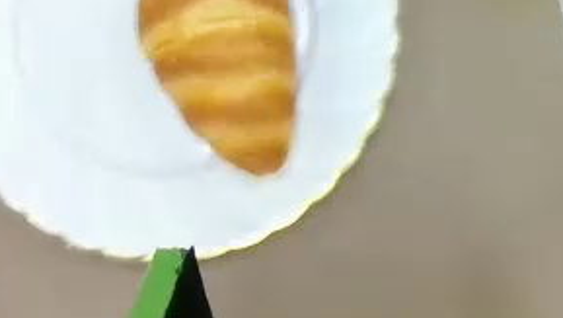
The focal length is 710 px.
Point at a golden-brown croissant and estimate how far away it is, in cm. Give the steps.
Position in the image: (217, 20)
Edges: (139, 26), (292, 19)
Size in pixels = √((292 − 139)² + (26 − 19)²) = 153 px
True size ≈ 6.7 cm
Distance from the camera = focal length × true size / size in pixels = 710 × 6.7 / 153 = 31.1 cm
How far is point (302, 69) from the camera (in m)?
0.325
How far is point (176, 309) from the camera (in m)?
0.121
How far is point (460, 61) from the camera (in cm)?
34.3
